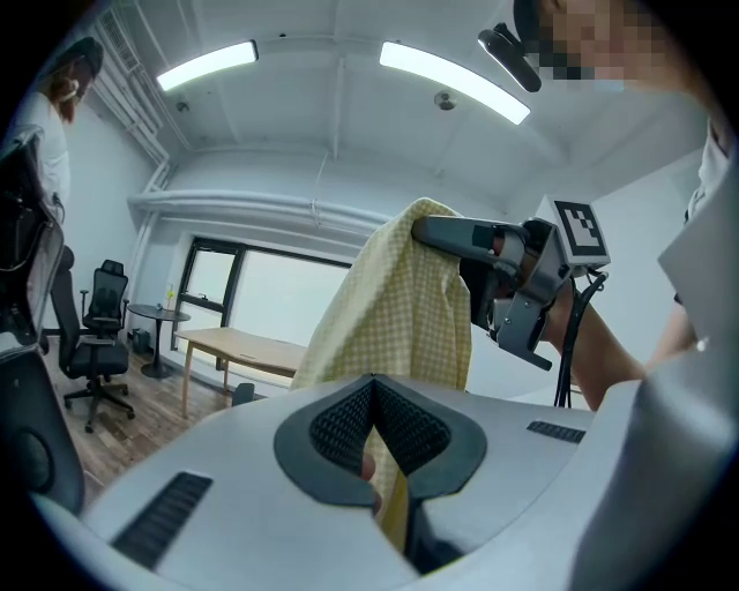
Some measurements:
> Please report the distance between the lens and the long wooden table. In centimeters, please.
About 133 centimeters.
> is the camera less than 320 centimeters away from pixel (x=382, y=148)
Yes.
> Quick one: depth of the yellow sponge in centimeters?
Not visible.
